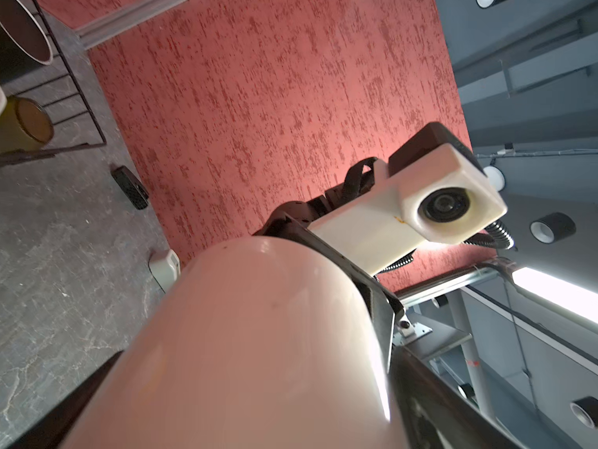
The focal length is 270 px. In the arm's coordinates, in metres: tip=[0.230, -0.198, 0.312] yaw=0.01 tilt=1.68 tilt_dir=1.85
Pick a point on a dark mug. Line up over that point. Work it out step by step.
Dark mug: at (11, 44)
Spot straight below the gripper: left of the picture
Gap right in the picture ≈ -0.278 m (measured in the arm's xy plane; from this camera angle, the point appears right of the landing spot)
Gap up in the picture ≈ 0.236 m
Picture right, in the arm's axes = (cos(yaw), sin(yaw)) = (cos(0.01), sin(0.01)) = (1.000, 0.010)
Picture up, in the arm's axes = (-sin(yaw), cos(yaw)) = (-0.010, 1.000)
Move = gap right · picture right + gap up · picture up = -0.278 · (1.000, 0.010) + 0.236 · (-0.010, 1.000) = (-0.280, 0.233) m
New position = tip + move = (0.230, -0.198) + (-0.280, 0.233) = (-0.050, 0.035) m
Distance to move = √((-0.280)² + 0.233²) = 0.364 m
Lined up before the move (within 0.02 m)? 0.364 ≥ 0.02, so no
